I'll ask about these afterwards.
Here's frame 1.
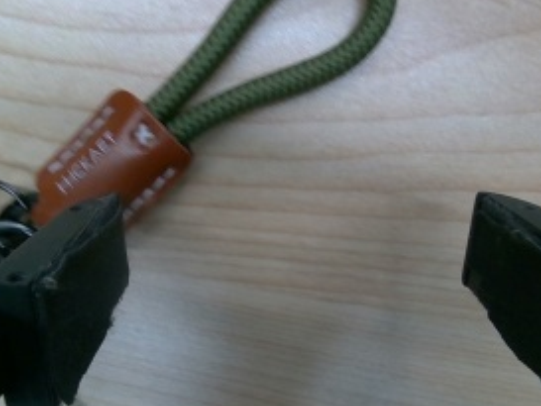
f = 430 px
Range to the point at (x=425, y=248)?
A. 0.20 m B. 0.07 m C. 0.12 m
C. 0.12 m
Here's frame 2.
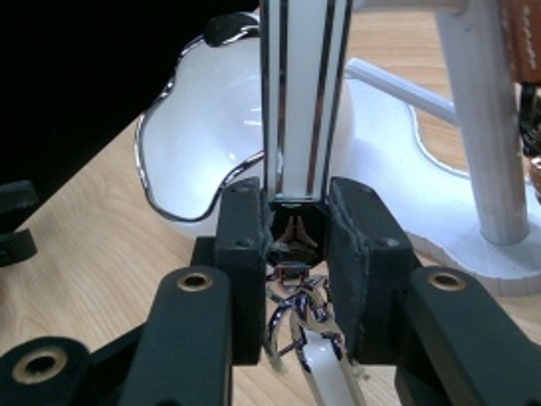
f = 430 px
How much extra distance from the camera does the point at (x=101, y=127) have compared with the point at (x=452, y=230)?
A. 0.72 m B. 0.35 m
B. 0.35 m
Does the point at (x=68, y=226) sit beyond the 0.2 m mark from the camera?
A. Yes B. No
A. Yes
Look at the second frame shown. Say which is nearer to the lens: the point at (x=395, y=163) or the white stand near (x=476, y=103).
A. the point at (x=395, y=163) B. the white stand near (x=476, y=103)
B. the white stand near (x=476, y=103)
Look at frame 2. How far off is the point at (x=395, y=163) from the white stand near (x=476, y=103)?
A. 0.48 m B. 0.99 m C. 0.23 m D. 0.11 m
D. 0.11 m
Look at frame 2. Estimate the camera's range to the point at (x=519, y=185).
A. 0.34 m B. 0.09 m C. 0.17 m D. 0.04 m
C. 0.17 m
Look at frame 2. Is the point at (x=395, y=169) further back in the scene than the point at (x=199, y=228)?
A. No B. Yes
B. Yes
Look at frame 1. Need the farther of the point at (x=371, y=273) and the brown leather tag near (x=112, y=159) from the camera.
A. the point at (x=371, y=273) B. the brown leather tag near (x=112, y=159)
A. the point at (x=371, y=273)
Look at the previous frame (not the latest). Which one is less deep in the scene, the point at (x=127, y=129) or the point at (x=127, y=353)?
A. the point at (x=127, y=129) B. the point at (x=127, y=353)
A. the point at (x=127, y=129)
